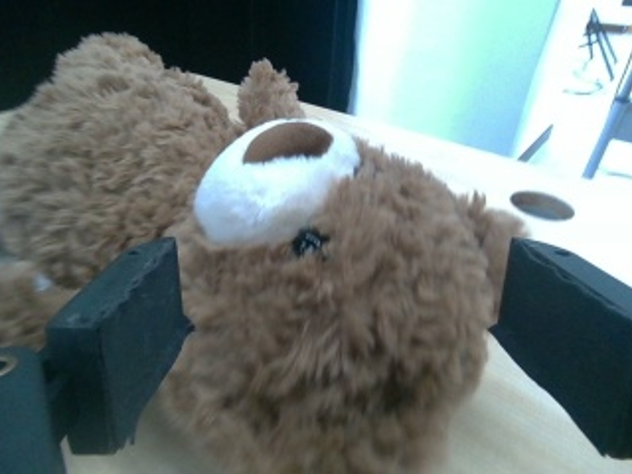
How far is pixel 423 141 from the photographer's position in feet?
1.57

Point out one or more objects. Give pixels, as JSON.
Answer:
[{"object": "white muzzle", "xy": [267, 194]}]

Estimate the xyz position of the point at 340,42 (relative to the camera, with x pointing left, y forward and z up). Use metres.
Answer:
(-0.099, 1.742, 0.791)

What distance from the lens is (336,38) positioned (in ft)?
5.66

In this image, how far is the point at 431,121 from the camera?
177.4 centimetres

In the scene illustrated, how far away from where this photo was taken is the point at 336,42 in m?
1.73

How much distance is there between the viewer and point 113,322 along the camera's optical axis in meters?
0.06

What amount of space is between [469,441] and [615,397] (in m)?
0.14

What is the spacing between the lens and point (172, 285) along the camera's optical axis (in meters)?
0.08

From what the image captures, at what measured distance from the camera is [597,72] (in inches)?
119.63

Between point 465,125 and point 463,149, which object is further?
point 465,125

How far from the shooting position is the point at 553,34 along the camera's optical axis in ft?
4.94

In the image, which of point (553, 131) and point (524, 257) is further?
point (553, 131)

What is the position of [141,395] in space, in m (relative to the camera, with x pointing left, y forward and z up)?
(0.028, 0.069, -0.026)

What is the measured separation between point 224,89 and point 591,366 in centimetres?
61.4

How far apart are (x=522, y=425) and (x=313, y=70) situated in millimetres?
1705

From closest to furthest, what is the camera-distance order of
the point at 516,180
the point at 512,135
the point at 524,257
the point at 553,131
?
the point at 524,257 < the point at 516,180 < the point at 512,135 < the point at 553,131

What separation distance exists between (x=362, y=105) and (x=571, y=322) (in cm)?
189.8
